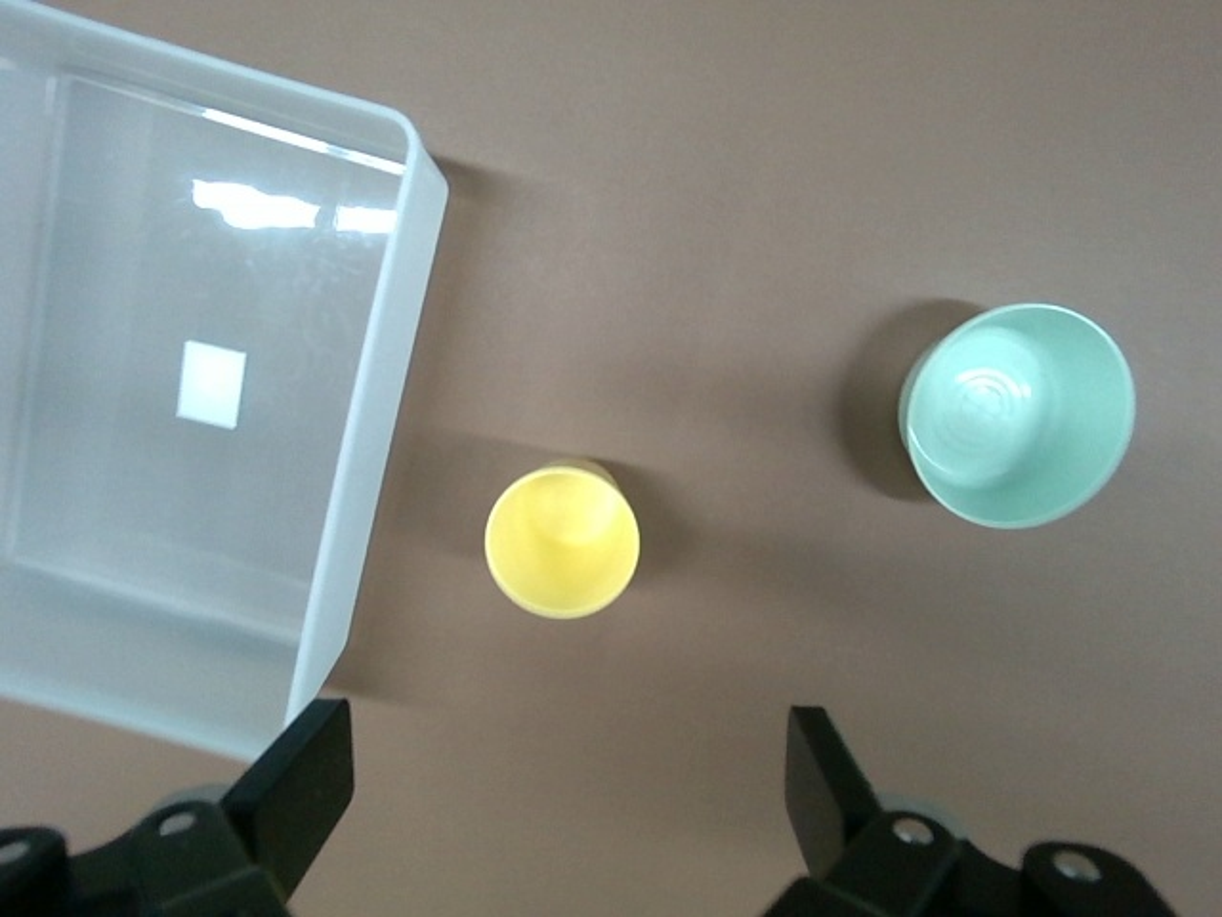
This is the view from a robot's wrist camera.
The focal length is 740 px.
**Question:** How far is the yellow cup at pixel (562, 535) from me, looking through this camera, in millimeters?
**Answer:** The camera is separated from the yellow cup at pixel (562, 535) by 449 millimeters.

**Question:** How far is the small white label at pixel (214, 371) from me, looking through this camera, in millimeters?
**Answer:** The camera is separated from the small white label at pixel (214, 371) by 432 millimeters.

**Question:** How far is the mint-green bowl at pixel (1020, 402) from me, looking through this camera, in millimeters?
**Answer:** The camera is separated from the mint-green bowl at pixel (1020, 402) by 431 millimeters.

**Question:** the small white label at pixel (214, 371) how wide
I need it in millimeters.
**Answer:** The small white label at pixel (214, 371) is roughly 36 millimeters across.

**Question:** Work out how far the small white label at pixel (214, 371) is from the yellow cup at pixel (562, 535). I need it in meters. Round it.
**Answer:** The small white label at pixel (214, 371) and the yellow cup at pixel (562, 535) are 0.23 meters apart.

